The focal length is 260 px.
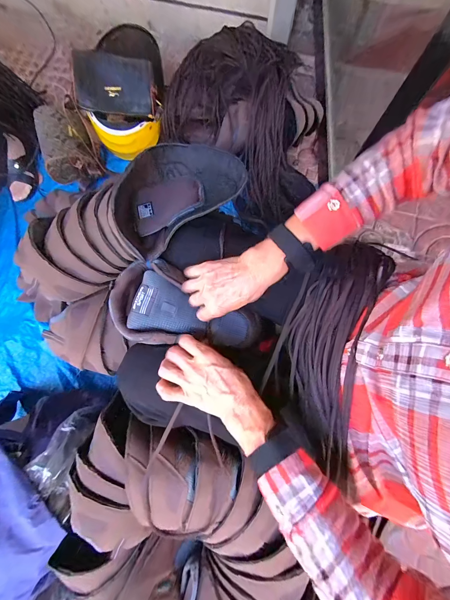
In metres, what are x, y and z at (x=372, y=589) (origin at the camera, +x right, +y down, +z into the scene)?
(0.115, 0.224, 0.211)

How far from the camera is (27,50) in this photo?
0.960 m

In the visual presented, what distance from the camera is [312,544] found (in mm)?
237

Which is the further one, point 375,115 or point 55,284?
point 375,115

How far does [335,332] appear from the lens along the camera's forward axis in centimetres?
34.5

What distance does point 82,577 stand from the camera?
1.365ft

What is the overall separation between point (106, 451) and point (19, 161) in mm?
967

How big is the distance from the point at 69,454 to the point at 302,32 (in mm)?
1519

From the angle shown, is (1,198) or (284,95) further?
(1,198)

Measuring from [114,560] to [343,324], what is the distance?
0.498 m

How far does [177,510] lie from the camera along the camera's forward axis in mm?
371

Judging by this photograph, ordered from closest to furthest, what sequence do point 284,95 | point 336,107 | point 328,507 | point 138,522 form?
point 328,507, point 138,522, point 284,95, point 336,107

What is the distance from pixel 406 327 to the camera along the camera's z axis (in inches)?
8.29

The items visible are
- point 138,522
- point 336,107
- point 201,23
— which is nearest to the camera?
point 138,522

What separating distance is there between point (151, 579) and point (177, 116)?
41.01 inches

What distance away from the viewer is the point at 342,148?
0.801 m

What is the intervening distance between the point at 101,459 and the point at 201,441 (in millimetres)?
162

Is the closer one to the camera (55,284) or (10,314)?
(55,284)

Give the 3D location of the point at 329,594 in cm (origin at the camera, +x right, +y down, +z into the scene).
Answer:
(8.5, 23.9, 22.1)

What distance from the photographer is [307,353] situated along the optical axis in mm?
361

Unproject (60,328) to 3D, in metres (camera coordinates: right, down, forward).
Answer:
(-0.288, 0.048, 0.450)

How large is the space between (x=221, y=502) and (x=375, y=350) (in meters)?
0.300

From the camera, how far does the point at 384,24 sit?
809mm
